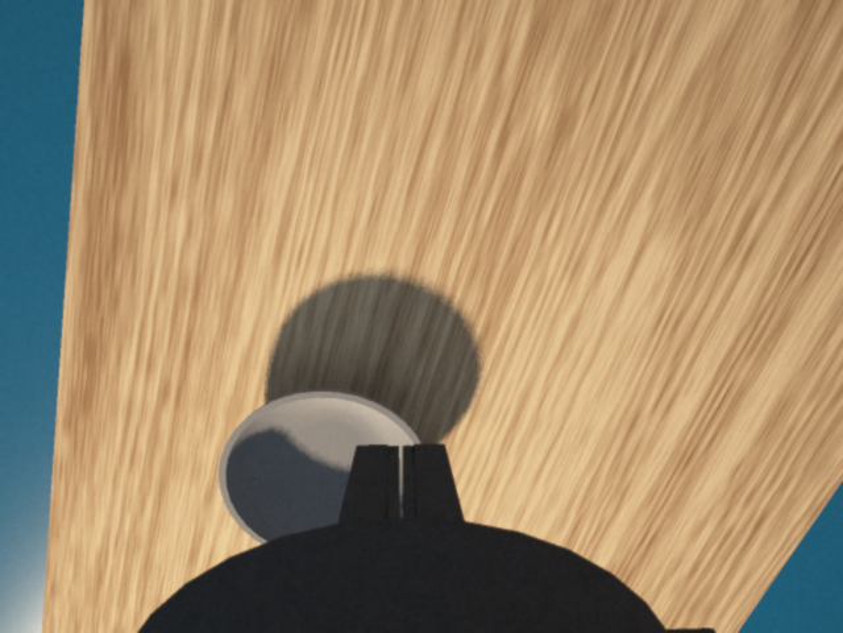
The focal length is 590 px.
Do you know how far the fingertips are from the bowl located at 302,459? Report lengths in inches.
5.9 inches

the 3d offset from hand to the spot at 189,528 in hand frame
Report lengths in inches.
left: 4.2 inches; down: 4.8 inches; forward: 4.7 inches

From the gripper's perspective, how far above or below its aim is the spot at 128,257? Report lengths in inches.
up: 0.7 inches

Check whether the spot at 628,410 sits less than 4 inches away from the jaw tips. Answer yes or no.
no

For the next grasp on the spot at 128,257, shift left or shift right?
left

How far forward must the end effector still travel before its fingertips come level with the spot at 128,257? Report lengths in inches.
4.7 inches

